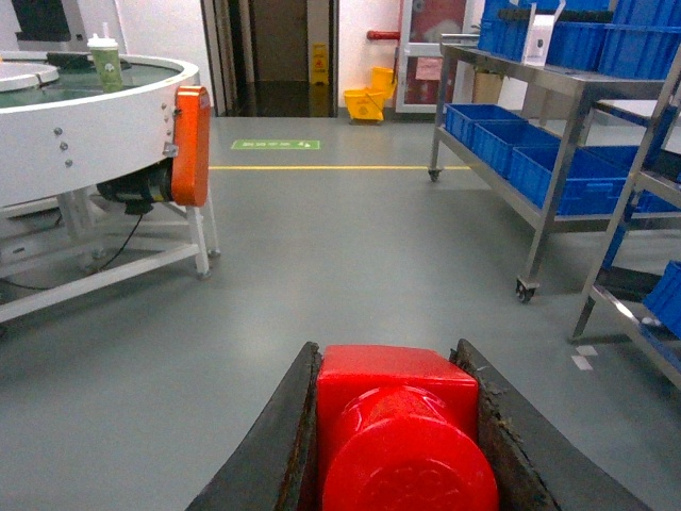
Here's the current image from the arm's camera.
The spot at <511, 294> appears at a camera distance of 75.2 in.
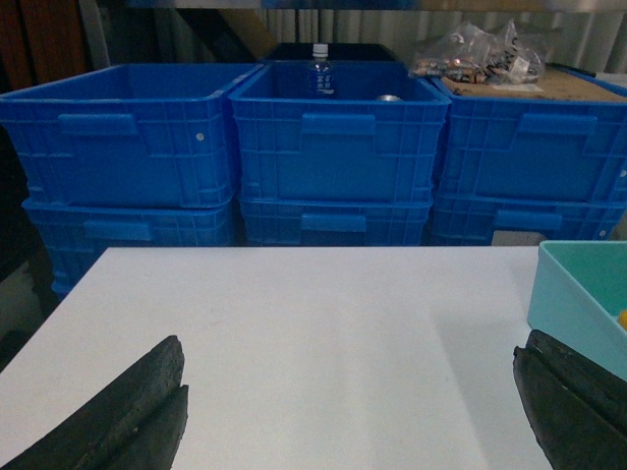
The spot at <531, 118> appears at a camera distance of 23.5 in.
